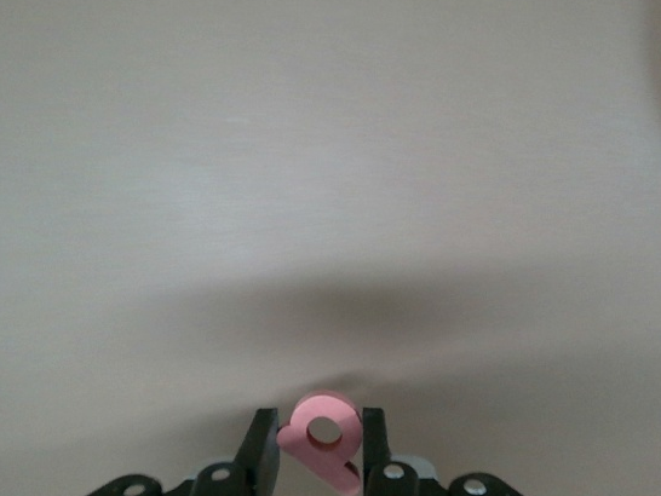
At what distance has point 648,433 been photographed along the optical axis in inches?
8.23

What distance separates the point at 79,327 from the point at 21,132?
0.085 m

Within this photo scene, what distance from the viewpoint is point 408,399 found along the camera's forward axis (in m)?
0.206

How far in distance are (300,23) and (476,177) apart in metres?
0.101

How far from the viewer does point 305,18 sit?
20.4 cm

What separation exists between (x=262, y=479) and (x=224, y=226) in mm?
107

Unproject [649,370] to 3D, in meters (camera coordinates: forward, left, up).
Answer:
(0.209, -0.148, -0.057)

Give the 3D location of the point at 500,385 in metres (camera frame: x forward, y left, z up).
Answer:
(0.207, -0.077, -0.062)

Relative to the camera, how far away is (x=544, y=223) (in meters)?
0.208

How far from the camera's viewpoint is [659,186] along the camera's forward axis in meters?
0.209

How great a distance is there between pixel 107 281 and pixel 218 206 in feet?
0.187

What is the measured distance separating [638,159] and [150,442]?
0.826ft

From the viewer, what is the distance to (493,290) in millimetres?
207

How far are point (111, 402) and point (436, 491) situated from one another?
0.489 feet

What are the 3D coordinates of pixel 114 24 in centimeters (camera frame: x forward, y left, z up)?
(20.2, 9.1, 9.4)

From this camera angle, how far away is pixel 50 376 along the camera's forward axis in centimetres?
20.1

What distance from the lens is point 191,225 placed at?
0.666 feet

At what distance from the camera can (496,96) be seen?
8.14 inches
